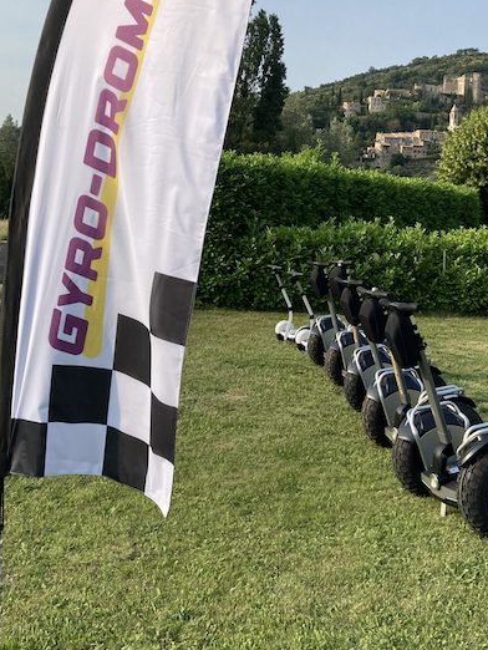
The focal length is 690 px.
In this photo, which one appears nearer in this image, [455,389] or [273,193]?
[455,389]

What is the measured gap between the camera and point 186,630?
2.88m

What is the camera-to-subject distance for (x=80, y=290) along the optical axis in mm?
2281

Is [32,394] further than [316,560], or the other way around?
[316,560]

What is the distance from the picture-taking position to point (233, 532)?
12.1 ft

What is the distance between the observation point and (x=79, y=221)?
88.2 inches

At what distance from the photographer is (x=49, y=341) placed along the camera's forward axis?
7.55 ft

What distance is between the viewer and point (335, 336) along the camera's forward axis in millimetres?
6404

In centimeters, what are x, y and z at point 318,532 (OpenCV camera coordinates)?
(39, 108, 368)

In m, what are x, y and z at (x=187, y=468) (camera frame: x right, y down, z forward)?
(-0.36, 0.91, 4.55)

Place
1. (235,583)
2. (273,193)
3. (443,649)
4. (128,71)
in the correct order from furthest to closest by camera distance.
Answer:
(273,193) → (235,583) → (443,649) → (128,71)

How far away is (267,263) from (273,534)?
748 cm

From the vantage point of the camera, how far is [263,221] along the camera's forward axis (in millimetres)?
11304

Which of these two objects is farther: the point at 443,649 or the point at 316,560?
the point at 316,560

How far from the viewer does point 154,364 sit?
7.27 ft

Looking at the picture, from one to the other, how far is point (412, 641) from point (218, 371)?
4450mm

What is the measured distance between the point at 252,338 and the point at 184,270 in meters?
6.63

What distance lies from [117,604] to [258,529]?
35.4 inches

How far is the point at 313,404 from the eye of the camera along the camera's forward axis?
5.97m

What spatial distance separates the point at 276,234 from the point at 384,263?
181 cm

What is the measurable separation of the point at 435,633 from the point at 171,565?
1.24 metres

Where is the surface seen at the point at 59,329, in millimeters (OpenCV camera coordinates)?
(-599, 11, 2297)

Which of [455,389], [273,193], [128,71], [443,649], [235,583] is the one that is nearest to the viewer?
[128,71]
